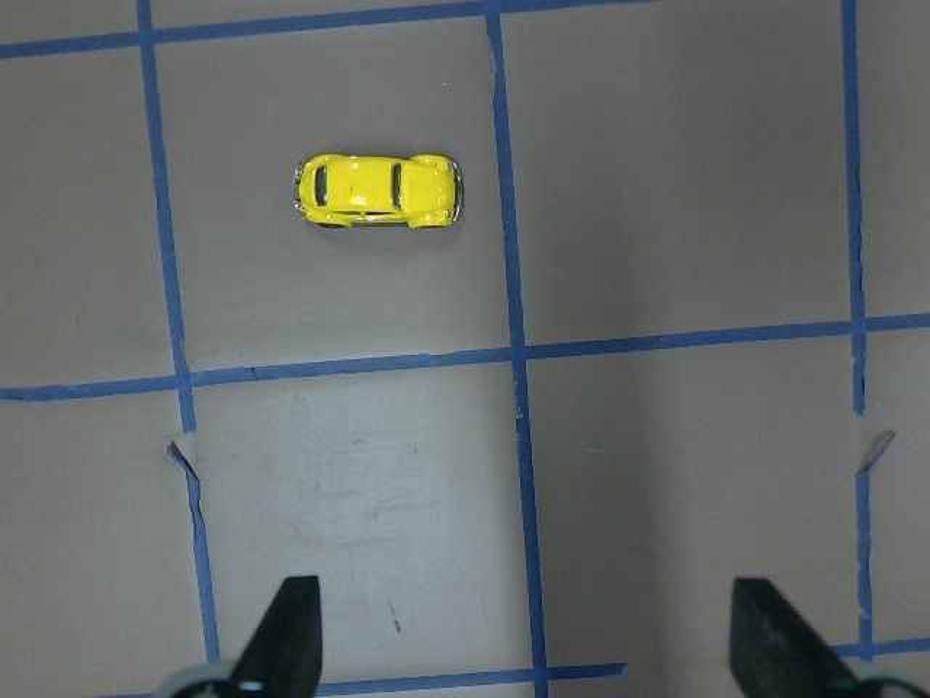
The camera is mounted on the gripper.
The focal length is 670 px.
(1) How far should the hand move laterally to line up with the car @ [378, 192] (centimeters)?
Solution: I'd say 7.3cm left.
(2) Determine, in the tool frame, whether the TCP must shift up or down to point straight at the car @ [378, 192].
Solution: You'd move up.
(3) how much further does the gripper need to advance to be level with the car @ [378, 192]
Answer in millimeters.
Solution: Approx. 300mm.
